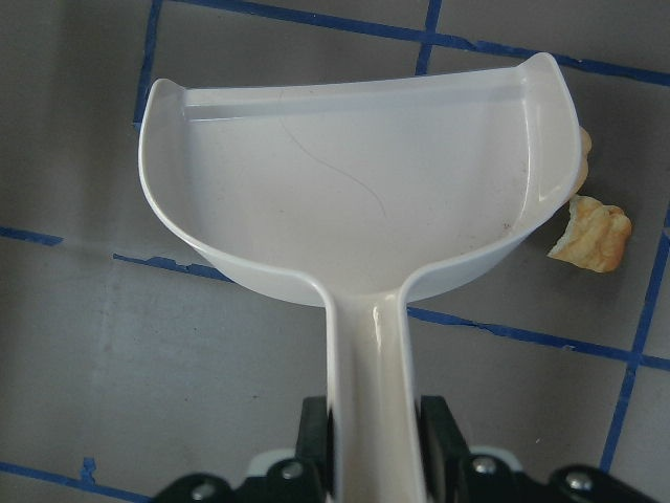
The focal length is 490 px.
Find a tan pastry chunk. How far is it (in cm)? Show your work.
Position in the image: (592, 243)
Edges: (581, 266), (603, 206)
Size in the image = √((603 − 581)² + (266 − 206)²) = 64 px
Real size ≈ 5.4 cm
Distance from the camera = focal length × real size ÷ size in the image = 490 × 5.4 ÷ 64 = 41.3 cm
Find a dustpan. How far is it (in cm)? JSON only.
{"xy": [357, 199], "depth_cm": 21.7}
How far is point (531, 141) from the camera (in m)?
0.216
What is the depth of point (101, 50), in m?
0.443
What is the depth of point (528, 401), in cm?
44.5
